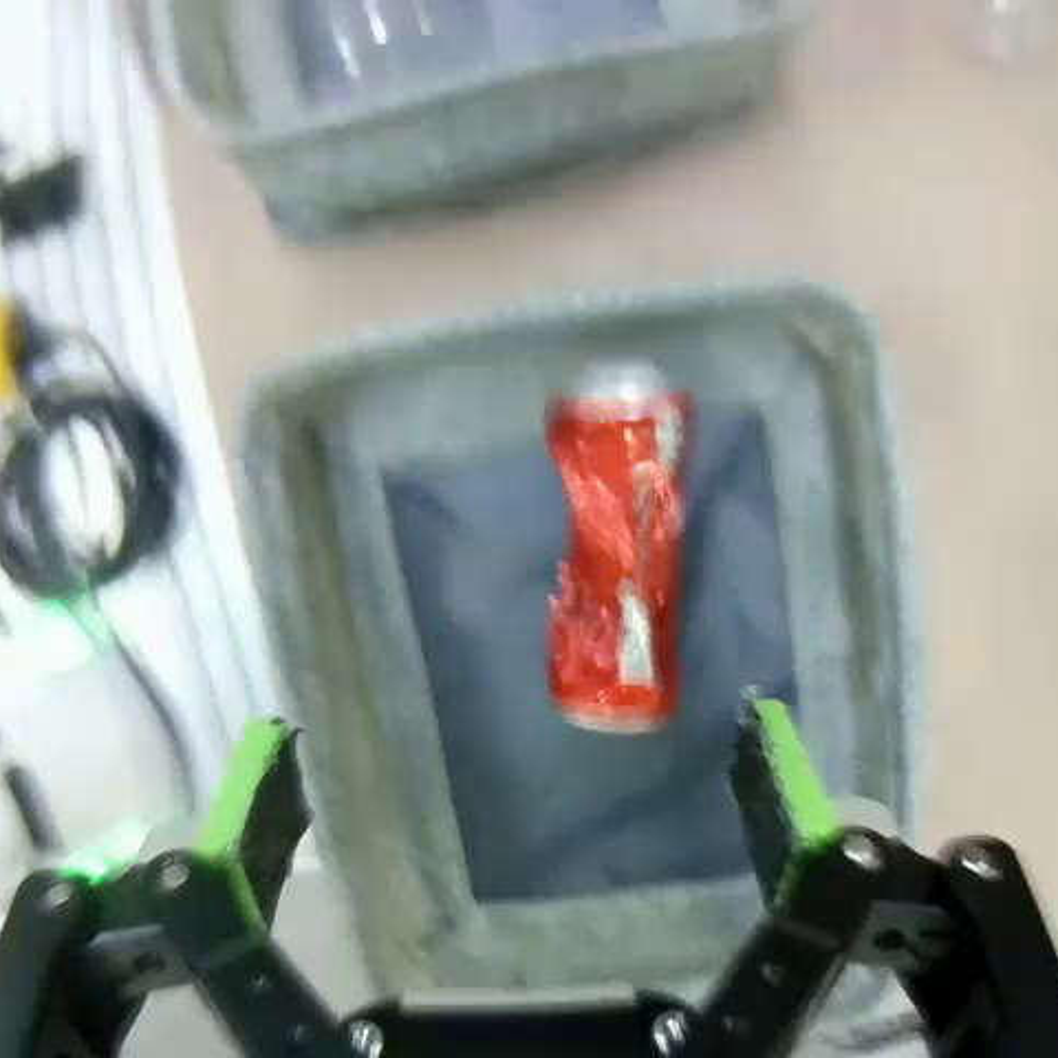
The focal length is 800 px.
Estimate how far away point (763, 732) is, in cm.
13.3
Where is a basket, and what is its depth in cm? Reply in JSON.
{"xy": [305, 576], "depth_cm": 29.4}
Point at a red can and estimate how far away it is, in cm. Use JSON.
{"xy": [616, 558], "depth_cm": 29.0}
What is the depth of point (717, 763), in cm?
33.5
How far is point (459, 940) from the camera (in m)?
0.355
